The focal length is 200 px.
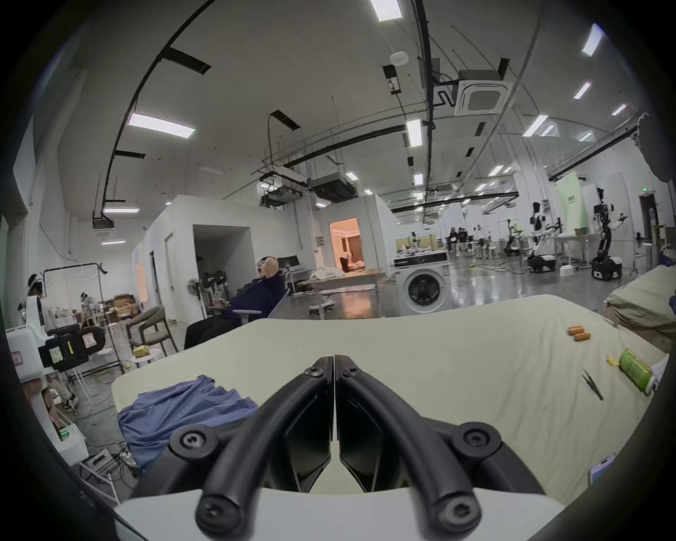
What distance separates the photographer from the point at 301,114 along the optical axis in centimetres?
471.6

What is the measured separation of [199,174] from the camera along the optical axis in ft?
20.64

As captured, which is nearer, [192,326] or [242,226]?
[192,326]

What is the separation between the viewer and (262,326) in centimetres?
125.0

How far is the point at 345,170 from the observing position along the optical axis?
871.2 centimetres

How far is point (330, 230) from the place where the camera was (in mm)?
7716

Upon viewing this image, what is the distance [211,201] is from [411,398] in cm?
584.3

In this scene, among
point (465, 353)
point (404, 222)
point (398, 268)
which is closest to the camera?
point (465, 353)

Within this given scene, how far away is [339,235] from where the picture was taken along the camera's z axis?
7966mm

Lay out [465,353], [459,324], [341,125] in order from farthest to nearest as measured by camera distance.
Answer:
[341,125] → [459,324] → [465,353]

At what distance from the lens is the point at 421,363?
0.56m

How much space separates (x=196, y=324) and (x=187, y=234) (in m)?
3.54

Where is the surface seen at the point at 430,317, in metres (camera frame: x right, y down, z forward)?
(0.477, 0.241, 0.946)

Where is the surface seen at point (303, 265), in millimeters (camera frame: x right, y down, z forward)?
(-1310, -218, 7403)

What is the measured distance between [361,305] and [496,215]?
7.61m

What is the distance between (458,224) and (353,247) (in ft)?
15.38

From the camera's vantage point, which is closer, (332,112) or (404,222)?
(332,112)

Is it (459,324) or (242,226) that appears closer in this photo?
(459,324)

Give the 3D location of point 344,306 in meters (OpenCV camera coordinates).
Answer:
(0.131, 0.712, 3.984)

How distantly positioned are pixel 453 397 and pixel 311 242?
23.290 ft

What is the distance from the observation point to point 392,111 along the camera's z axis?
4825 millimetres

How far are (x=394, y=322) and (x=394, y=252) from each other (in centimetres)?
715.4

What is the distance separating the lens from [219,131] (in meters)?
4.38
